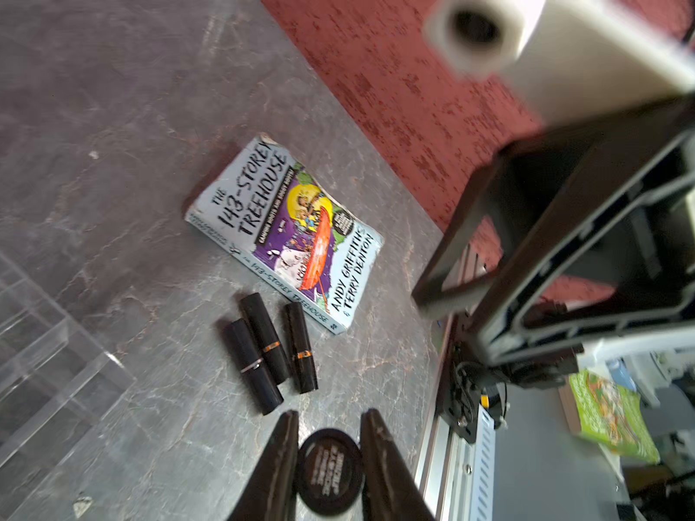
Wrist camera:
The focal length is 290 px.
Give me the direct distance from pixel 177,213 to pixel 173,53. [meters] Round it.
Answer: 0.22 meters
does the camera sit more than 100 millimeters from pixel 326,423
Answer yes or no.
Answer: yes
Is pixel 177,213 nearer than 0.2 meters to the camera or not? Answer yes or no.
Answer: no
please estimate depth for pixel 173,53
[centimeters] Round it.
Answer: 35 centimeters
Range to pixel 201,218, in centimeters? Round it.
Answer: 26 centimeters
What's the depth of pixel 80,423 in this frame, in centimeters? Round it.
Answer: 17 centimeters
